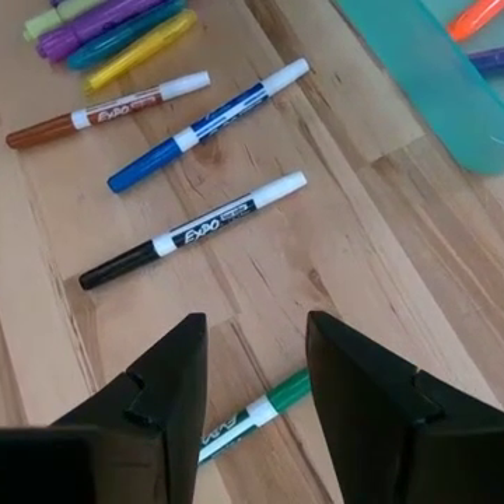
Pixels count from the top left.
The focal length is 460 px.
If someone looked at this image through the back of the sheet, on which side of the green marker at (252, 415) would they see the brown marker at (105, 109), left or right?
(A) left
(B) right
B
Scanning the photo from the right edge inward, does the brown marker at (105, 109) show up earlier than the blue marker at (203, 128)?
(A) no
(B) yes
A
